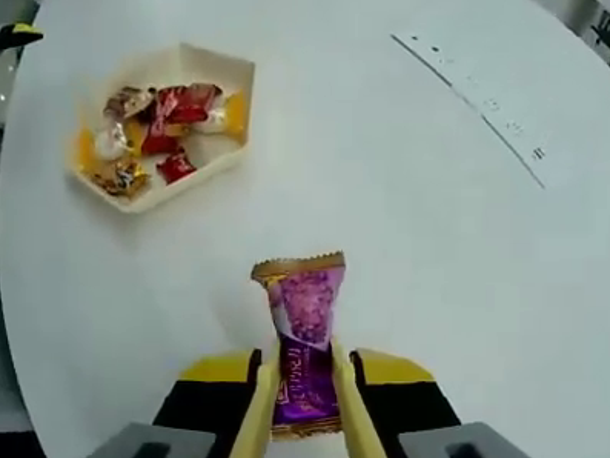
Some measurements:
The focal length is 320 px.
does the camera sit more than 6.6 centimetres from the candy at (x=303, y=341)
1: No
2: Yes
2
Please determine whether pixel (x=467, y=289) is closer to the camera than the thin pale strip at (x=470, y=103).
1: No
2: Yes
2
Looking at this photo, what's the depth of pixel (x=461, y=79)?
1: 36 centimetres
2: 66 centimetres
1
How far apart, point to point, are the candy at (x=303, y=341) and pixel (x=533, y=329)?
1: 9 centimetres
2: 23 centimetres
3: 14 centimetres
2
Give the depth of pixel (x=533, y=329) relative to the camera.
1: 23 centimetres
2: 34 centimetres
1
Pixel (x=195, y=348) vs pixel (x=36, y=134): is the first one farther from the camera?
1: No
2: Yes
1
